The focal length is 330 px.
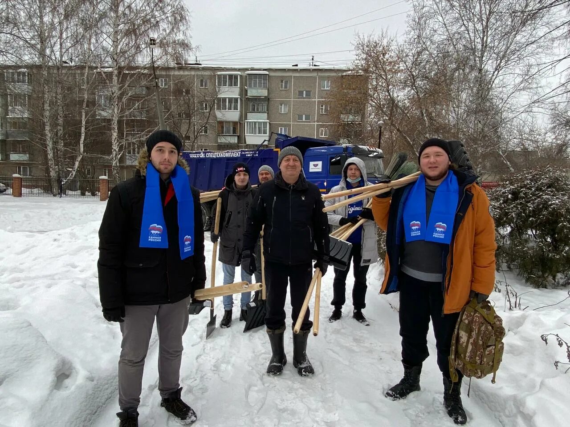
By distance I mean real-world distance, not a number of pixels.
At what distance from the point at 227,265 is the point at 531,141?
12.6m

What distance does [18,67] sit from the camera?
47.1ft

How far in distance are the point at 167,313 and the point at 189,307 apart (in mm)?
235

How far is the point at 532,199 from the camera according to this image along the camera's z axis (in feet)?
14.6

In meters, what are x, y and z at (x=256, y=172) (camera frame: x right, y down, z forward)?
(-0.91, -1.32, 10.47)

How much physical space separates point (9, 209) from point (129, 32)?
36.4ft

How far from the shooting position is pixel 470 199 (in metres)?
2.13

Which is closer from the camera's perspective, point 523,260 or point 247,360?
point 247,360

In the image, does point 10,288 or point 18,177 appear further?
point 18,177

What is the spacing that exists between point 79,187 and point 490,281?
24166mm

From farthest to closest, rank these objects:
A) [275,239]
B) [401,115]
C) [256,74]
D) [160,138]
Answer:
[256,74], [401,115], [275,239], [160,138]

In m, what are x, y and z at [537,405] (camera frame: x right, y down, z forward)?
(1.64, 1.25, 2.12)

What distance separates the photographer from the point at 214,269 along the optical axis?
13.0 ft

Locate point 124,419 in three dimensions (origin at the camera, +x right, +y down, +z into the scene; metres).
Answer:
(-1.01, 1.30, 2.05)

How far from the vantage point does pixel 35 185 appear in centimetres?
1966

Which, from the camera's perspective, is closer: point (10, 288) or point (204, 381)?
point (204, 381)

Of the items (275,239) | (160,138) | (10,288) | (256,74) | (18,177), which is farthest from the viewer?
(256,74)

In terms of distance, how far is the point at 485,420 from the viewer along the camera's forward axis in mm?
2264

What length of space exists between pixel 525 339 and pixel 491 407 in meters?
0.75

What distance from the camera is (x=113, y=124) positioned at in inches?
707

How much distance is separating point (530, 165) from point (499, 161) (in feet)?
8.46

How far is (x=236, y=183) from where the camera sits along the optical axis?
3850mm

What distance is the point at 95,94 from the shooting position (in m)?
19.3
